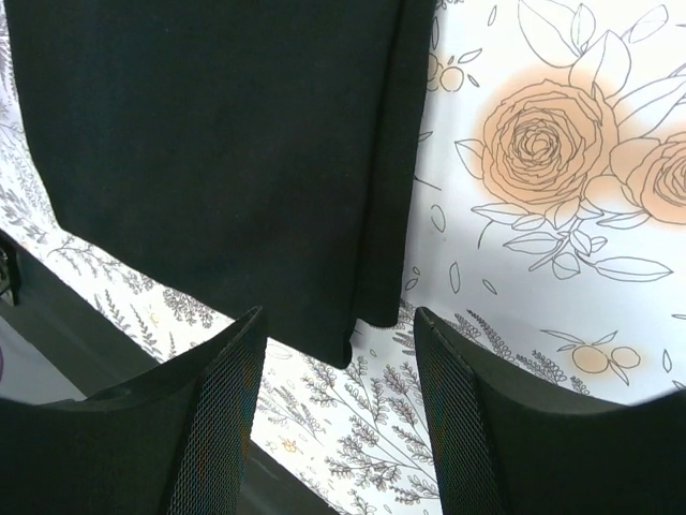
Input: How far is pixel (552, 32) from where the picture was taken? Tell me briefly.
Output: The distance between the lens and pixel (552, 32) is 12.5 cm.
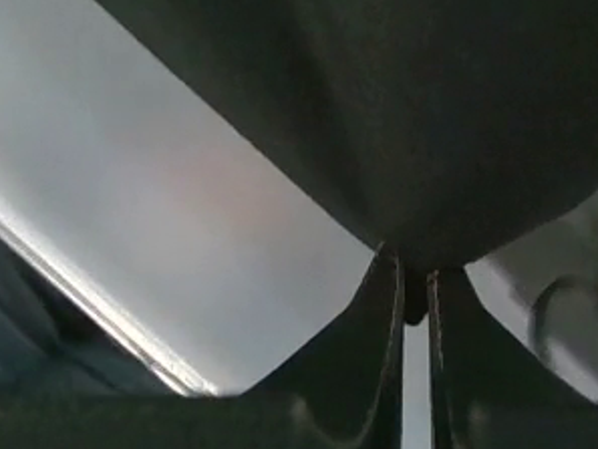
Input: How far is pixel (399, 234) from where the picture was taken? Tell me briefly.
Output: The distance between the lens and pixel (399, 234) is 14.2 cm.
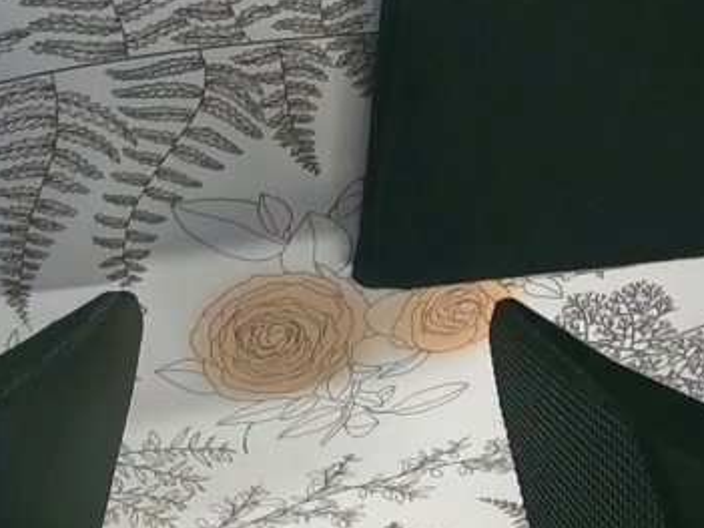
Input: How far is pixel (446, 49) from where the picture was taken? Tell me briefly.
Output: The distance between the lens and pixel (446, 49) is 13.8 cm.
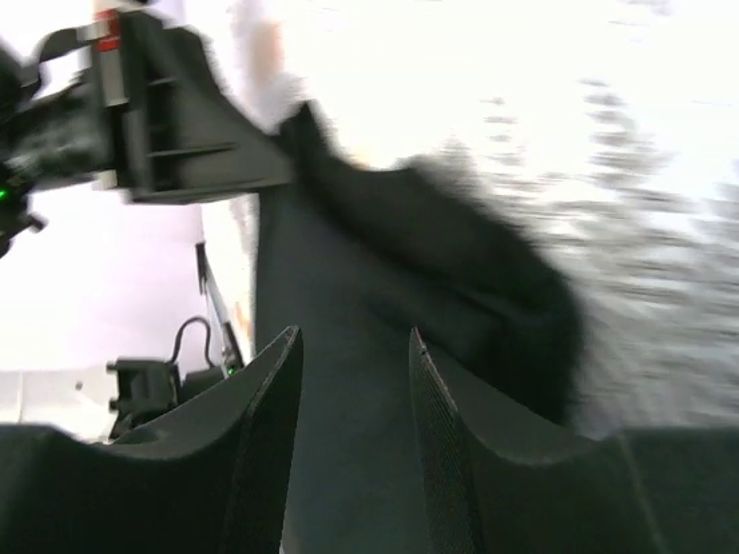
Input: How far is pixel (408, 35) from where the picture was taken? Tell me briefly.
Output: The distance between the lens and pixel (408, 35) is 16.6 cm.
